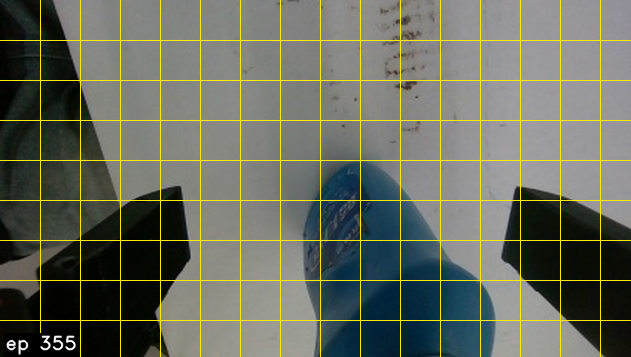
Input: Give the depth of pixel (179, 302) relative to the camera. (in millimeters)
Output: 288 mm.
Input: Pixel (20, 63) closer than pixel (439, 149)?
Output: No.
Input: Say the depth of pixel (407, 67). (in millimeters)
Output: 244 mm.
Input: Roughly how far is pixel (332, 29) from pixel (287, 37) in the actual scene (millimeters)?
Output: 33 mm.
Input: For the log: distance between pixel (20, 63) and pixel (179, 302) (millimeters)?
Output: 287 mm.
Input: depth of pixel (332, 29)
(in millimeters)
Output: 235 mm.
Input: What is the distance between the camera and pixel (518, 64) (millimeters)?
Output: 246 mm.
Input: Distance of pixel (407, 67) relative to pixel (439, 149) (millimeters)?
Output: 70 mm.
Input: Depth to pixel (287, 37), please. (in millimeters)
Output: 236 mm.
